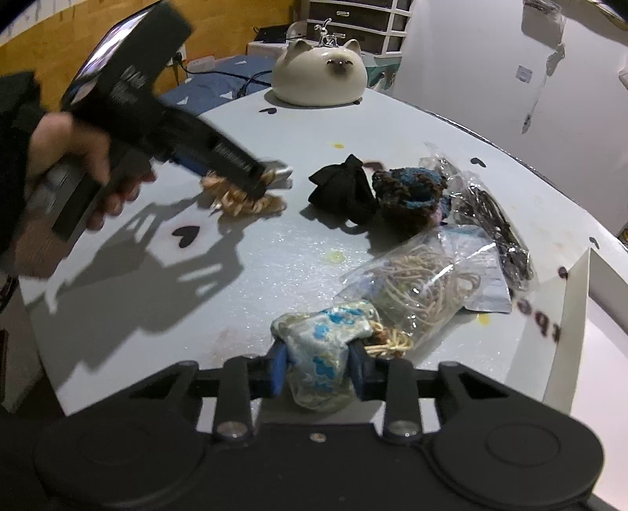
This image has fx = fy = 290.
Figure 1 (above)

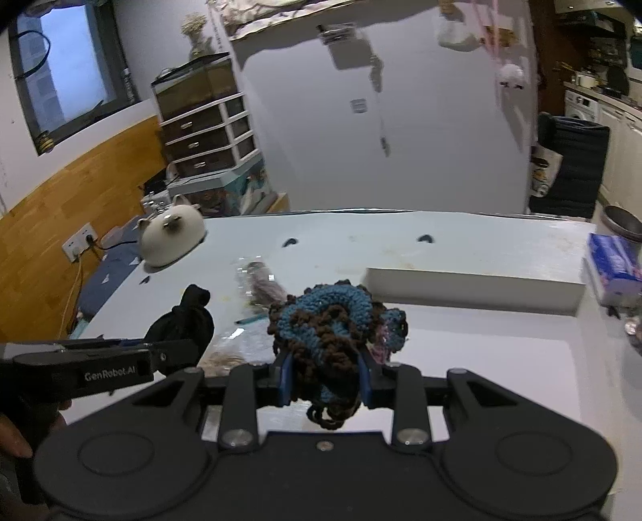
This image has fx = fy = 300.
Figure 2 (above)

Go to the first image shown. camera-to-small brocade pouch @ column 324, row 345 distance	12 cm
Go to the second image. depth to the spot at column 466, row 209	114 cm
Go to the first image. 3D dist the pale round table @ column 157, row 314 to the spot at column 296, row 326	15 cm
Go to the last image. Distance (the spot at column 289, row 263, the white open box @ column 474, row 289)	32 cm
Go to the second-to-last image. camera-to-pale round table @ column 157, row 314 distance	21 cm
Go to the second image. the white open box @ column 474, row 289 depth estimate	36 cm
